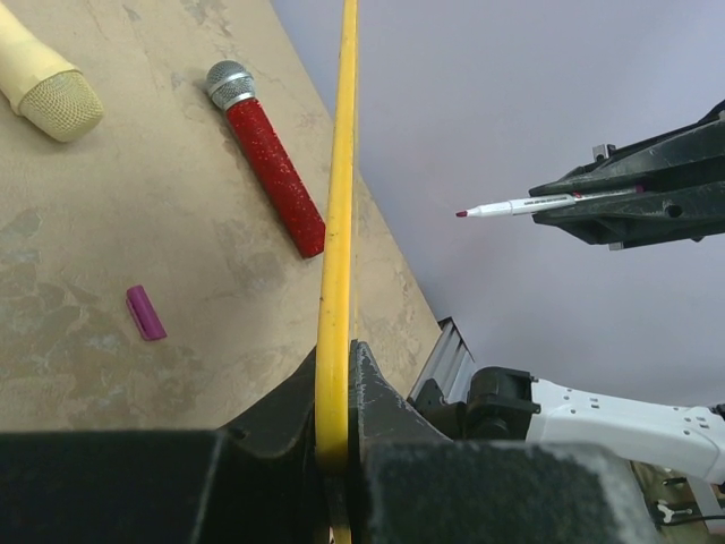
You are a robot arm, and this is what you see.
camera-to-pixel (335, 34) distance = 713 millimeters.
pixel (499, 404) or pixel (559, 374) farther away = Pixel (559, 374).
pixel (673, 234) observed depth = 302 millimeters.
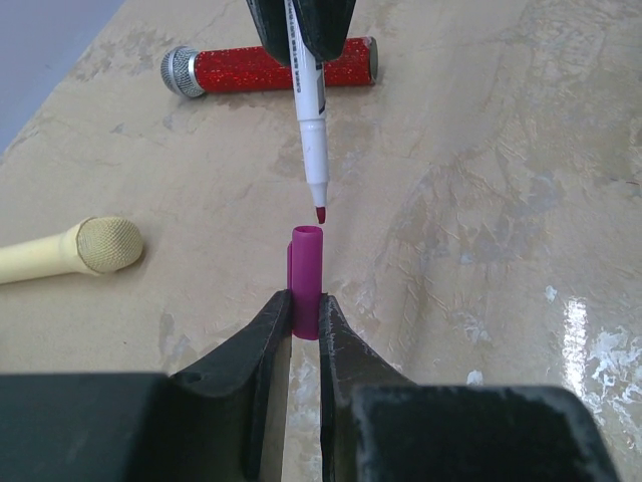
camera-to-pixel (250, 364) distance = 85 millimeters.
pixel (231, 364) or pixel (627, 431) farther away = Pixel (627, 431).
pixel (414, 164) observed depth = 309 millimeters.
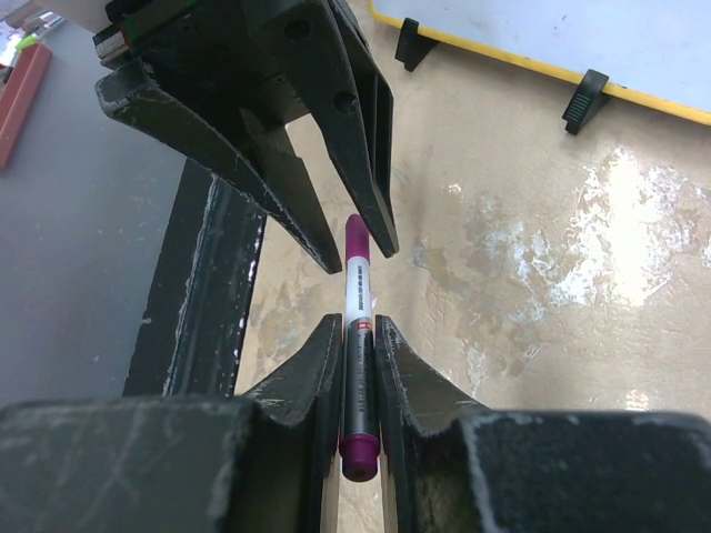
camera-to-pixel (526, 49) distance = 291 millimeters.
pixel (303, 63) or pixel (426, 389) farther away = Pixel (303, 63).
pixel (531, 428) observed depth = 32 millimeters.
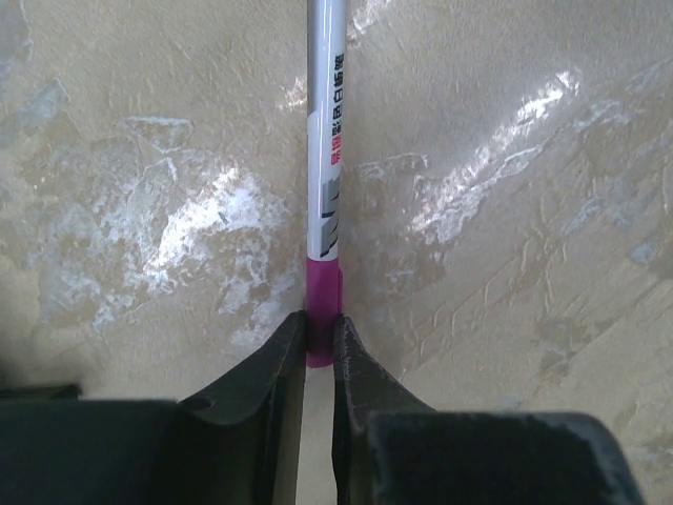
camera-to-pixel (426, 311) distance = 155 millimeters.
pixel (267, 105) or pixel (155, 389) farther away = Pixel (155, 389).
pixel (60, 208) observed depth = 145 millimeters.
